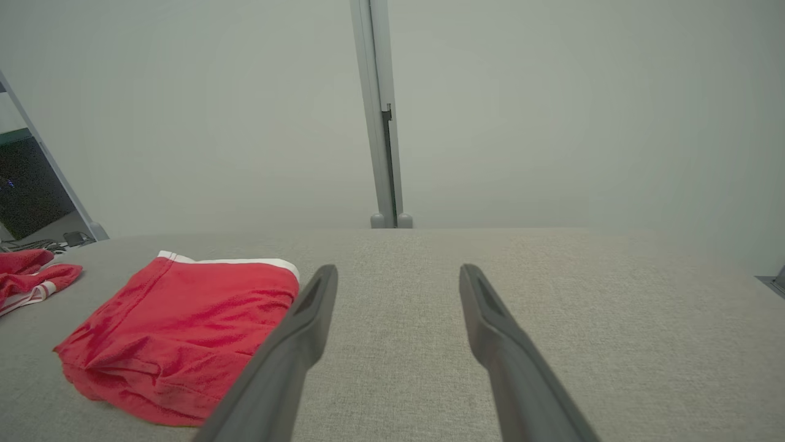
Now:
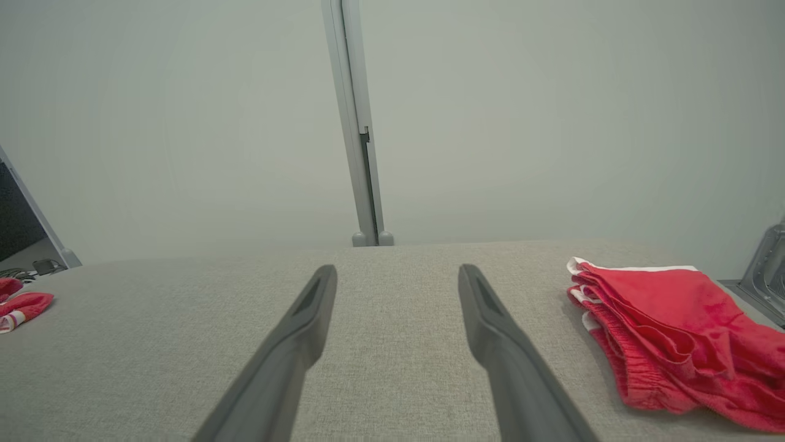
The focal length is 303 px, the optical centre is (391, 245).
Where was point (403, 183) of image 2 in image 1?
[424, 164]
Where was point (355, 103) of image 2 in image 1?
[378, 79]
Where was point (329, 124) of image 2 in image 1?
[350, 102]
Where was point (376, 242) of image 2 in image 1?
[395, 223]
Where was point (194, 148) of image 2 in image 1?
[216, 125]
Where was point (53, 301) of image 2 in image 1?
[81, 272]
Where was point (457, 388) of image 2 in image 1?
[479, 377]
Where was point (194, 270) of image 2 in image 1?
[216, 247]
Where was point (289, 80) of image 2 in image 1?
[310, 54]
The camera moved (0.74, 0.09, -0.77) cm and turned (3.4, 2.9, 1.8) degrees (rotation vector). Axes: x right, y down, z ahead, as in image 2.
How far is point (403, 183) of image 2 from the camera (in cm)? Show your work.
Match in image 1: (424, 164)
Lens distortion: small
Without the rotation = (424, 164) rotated by (-3.4, -2.9, -1.8) degrees = (406, 183)
Shift in x = 406 − 403 = 3 px, too small to triangulate
Estimated depth ≈ 73.8 cm
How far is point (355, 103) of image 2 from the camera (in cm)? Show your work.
Match in image 1: (378, 79)
Lens distortion: small
Without the rotation = (378, 79) rotated by (-3.4, -2.9, -1.8) degrees = (358, 102)
Shift in x = 358 − 355 = 3 px, too small to triangulate
Estimated depth ≈ 66.9 cm
